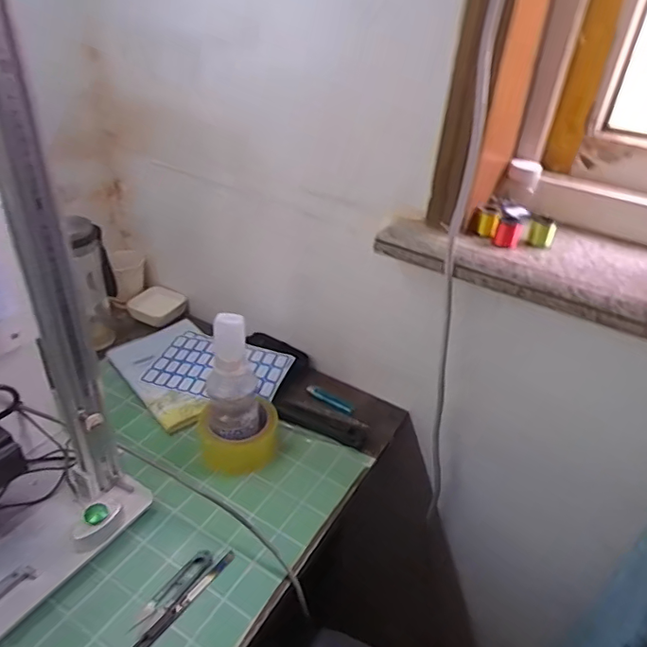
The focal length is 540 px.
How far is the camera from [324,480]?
2.203 ft

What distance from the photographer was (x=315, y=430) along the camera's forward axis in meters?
0.74

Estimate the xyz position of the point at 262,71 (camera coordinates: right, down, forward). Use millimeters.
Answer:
(-89, -369, 785)

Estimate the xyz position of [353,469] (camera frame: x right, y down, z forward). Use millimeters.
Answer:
(38, 188, 687)

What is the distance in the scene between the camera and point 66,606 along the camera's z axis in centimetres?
53.5

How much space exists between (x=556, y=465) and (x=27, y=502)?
655 millimetres

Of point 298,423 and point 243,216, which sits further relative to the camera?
point 243,216

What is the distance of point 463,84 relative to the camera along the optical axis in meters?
0.54

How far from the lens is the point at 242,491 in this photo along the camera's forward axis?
0.65m

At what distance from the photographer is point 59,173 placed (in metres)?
0.79

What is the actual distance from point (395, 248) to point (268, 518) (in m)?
0.35

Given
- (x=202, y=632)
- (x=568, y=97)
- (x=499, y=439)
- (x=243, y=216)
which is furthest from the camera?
(x=243, y=216)

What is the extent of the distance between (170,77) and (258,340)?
47.3 centimetres

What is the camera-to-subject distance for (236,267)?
927 mm

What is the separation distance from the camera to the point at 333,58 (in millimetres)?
771

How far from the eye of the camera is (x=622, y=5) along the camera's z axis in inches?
23.32

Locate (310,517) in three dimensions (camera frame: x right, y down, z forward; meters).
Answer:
(-0.015, 0.229, 0.630)

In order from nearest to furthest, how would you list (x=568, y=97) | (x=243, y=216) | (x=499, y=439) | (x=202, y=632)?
1. (x=202, y=632)
2. (x=568, y=97)
3. (x=499, y=439)
4. (x=243, y=216)

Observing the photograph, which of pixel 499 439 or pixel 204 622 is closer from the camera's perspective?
pixel 204 622

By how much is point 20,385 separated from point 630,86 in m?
0.81

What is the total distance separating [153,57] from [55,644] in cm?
80.3

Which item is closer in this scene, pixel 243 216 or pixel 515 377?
pixel 515 377

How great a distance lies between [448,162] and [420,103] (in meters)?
0.24
